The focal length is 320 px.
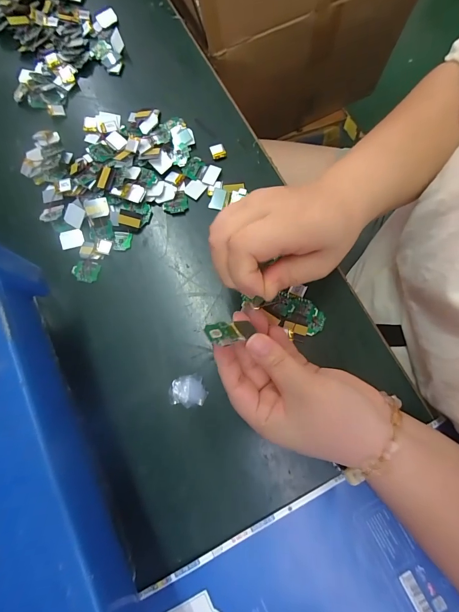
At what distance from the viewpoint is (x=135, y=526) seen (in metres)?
0.26

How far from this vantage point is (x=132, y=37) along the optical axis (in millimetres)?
379

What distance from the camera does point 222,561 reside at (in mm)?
251

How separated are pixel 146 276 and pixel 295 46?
1.342 feet

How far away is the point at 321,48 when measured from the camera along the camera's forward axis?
0.48 meters

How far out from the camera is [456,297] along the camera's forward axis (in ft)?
0.69

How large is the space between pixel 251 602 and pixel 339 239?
0.930 ft

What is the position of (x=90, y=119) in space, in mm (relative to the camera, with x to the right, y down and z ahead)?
(-148, -199, 340)

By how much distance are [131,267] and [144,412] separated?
0.14 metres

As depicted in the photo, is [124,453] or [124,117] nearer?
[124,453]

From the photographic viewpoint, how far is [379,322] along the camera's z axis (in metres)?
0.35

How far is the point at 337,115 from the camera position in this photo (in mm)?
653

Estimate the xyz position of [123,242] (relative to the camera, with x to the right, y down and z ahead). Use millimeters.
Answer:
(-106, -64, 318)

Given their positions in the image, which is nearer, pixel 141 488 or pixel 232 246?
pixel 232 246

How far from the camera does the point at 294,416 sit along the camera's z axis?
0.21 metres

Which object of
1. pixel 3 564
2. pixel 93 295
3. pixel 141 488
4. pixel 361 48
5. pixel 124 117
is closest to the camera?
pixel 3 564

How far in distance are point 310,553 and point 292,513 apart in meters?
0.03

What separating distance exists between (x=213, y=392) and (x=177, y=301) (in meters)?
0.09

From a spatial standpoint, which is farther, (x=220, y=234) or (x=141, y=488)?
(x=141, y=488)

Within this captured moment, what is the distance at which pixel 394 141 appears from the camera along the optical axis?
0.867 ft

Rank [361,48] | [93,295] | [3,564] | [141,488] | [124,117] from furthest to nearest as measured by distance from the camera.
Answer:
1. [361,48]
2. [124,117]
3. [93,295]
4. [141,488]
5. [3,564]

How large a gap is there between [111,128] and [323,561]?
45.1 centimetres

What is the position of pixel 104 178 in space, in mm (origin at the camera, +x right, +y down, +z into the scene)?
(-123, -125, 314)
